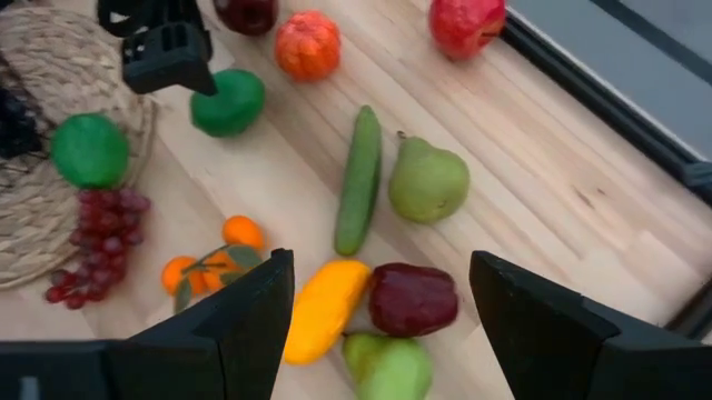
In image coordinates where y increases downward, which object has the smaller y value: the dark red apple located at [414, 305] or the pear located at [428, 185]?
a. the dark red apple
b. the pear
b. the pear
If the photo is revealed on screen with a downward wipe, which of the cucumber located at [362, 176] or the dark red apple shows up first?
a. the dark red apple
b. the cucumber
b. the cucumber
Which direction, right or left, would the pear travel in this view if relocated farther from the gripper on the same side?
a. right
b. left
a. right
